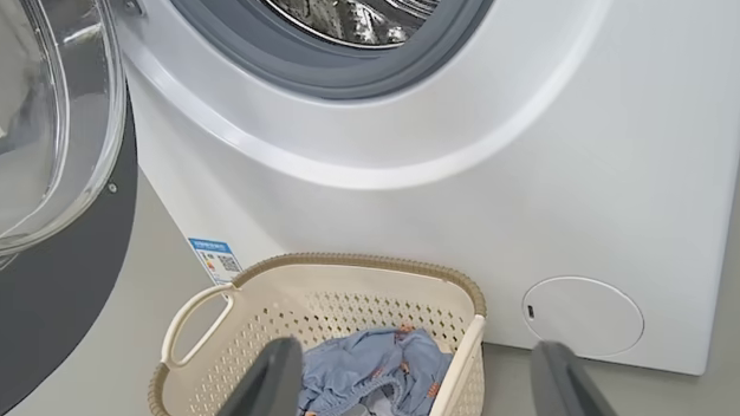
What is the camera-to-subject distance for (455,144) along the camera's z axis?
47.1cm

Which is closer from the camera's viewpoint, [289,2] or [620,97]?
[620,97]

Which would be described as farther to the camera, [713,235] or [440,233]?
[440,233]

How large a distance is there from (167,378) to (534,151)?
37.2cm

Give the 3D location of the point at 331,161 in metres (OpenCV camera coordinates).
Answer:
(-0.035, -0.042, 0.544)

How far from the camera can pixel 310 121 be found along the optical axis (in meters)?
0.529

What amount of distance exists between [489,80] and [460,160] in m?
0.070

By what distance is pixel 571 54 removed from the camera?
37.7 cm

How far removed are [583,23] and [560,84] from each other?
4.0cm

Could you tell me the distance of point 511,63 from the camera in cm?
40.8

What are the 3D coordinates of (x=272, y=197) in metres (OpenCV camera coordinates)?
(-0.097, -0.009, 0.593)

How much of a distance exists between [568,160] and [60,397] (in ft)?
2.187

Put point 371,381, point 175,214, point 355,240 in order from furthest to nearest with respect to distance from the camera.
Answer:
point 175,214 > point 355,240 > point 371,381

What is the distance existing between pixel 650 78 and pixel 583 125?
53 millimetres

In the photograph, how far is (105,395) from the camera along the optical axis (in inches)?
27.90

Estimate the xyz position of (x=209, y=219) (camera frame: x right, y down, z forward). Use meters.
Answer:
(-0.180, 0.014, 0.669)

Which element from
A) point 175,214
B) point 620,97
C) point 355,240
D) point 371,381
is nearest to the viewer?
point 620,97

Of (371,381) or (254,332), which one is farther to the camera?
(254,332)

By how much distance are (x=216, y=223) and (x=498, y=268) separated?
327 mm

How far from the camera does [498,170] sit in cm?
44.8

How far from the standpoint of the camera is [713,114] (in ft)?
1.145

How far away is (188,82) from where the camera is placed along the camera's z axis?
560 millimetres

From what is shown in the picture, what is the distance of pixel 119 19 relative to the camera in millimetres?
538
